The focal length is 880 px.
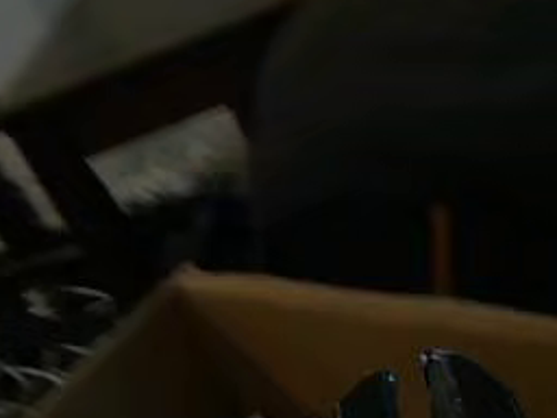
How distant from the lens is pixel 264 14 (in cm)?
84.3

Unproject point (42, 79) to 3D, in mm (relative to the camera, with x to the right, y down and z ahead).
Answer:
(-230, -125, 908)

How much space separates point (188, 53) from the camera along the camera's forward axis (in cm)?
84.9

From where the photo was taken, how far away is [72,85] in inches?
34.26

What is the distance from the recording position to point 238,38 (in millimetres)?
842

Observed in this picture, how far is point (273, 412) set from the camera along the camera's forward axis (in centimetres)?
73.2

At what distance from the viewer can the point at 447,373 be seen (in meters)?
0.100

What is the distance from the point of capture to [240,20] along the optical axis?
0.846m

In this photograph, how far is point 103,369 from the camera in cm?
68.1

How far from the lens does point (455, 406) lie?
0.303 feet

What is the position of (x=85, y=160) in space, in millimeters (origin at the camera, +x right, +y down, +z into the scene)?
(-186, -45, 893)
